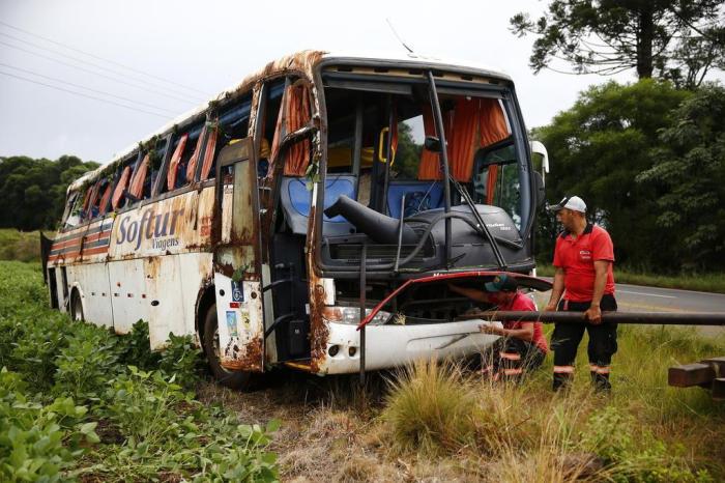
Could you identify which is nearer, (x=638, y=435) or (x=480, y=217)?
(x=638, y=435)

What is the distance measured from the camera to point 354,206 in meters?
5.57

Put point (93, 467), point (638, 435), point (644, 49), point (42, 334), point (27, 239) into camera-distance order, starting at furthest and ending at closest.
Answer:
1. point (27, 239)
2. point (644, 49)
3. point (42, 334)
4. point (638, 435)
5. point (93, 467)

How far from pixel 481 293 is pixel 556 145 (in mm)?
24366

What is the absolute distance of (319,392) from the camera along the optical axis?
6.52m

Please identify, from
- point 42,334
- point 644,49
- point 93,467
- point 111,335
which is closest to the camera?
point 93,467

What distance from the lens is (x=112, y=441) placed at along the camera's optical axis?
4.41 m

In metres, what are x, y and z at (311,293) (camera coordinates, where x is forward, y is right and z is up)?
(5.41, -0.42, -0.42)

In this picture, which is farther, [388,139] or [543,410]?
[388,139]

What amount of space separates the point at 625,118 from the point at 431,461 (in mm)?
25545

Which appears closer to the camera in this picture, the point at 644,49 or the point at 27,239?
the point at 644,49

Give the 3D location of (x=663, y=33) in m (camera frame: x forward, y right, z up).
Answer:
(24.86, 11.24, 7.76)

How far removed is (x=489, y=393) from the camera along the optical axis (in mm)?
4559

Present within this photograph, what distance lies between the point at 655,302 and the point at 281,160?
12.1 meters

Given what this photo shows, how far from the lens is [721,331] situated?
9102 millimetres

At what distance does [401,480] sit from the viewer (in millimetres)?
3965

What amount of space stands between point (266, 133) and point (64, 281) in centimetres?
849

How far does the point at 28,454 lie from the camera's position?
2893 mm

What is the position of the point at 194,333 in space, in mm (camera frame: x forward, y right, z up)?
(7258, -1835, -1000)

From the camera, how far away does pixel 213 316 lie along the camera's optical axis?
6914mm

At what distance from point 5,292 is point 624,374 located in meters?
14.6

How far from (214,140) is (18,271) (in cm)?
2442

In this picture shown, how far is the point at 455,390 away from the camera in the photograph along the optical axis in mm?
4652
